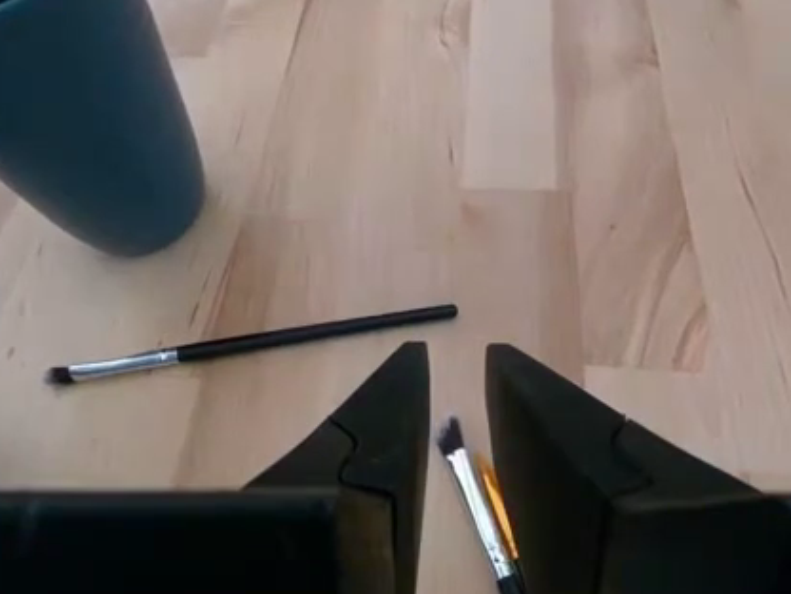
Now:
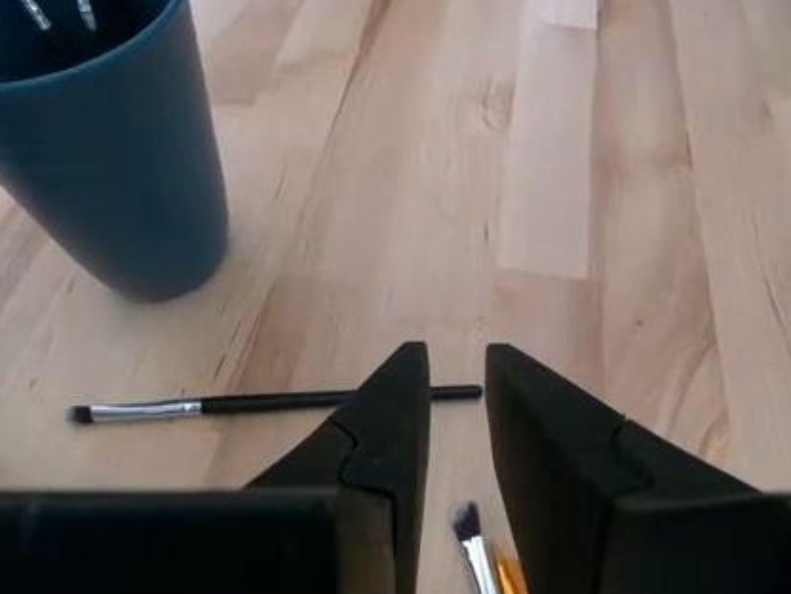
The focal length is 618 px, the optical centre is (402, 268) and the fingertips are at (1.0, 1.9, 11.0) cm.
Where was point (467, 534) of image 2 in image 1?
[451, 449]
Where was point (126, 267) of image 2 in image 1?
[98, 223]
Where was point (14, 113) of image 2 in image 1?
out of view
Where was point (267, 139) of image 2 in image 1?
[223, 88]
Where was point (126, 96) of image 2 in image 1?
[73, 28]
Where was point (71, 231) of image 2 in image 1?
[35, 187]
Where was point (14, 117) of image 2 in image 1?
out of view
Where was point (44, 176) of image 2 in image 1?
out of view
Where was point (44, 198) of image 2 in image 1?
[0, 153]
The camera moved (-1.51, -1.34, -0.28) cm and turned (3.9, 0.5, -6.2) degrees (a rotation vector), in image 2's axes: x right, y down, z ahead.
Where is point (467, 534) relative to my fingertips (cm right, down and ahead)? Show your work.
Match in image 1: (451, 449)
Lens distortion: small
Corrected for the turn = (451, 449) rotated by (-3.9, -0.5, 6.2) degrees = (424, 500)
Parallax in x = 424 - 467 = -43 px
Pixels from centre = 424 - 402 = 22 px
Depth = (focal length * move right - pixels from centre * move ahead) / parallax = (618 * (-1.51) - 22 * (-0.28)) / (-43) = (-933.18 - (-6.16)) / (-43) = -927.02 / (-43) = 21.6 cm
Right of the camera = (x - centre x) * depth / focal length = (467 - 402) * 21.6 / 618 = 2.3 cm
Down from the camera = (y - centre y) * depth / focal length = (534 - 268) * 21.6 / 618 = 9.3 cm
From the fingertips = (right, down, depth) - fingertips = (2.3, 9.3, 21.6) - (1.0, 1.9, 11.0) = (1.3, 7.4, 10.6) cm
Between the fingers? no
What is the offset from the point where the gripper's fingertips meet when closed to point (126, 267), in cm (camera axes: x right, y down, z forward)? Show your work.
Match in image 1: (98, 223)
Lens distortion: small
Corrected for the turn = (98, 223) rotated by (-3.9, -0.5, 6.2) degrees = (97, 232)
Parallax in y = 232 - 267 = -35 px
Pixels from centre = 232 - 268 = -36 px
Depth = (focal length * move down - pixels from centre * move ahead) / parallax = (618 * (-1.34) - (-36) * (-0.28)) / (-35) = (-828.12 - 10.08) / (-35) = -838.2 / (-35) = 23.9 cm
Right of the camera = (x - centre x) * depth / focal length = (126 - 402) * 23.9 / 618 = -10.7 cm
Down from the camera = (y - centre y) * depth / focal length = (267 - 268) * 23.9 / 618 = 0.0 cm
From the fingertips = (right, down, depth) - fingertips = (-10.7, 0.0, 23.9) - (1.0, 1.9, 11.0) = (-11.7, -1.9, 12.9) cm
Between the fingers? no
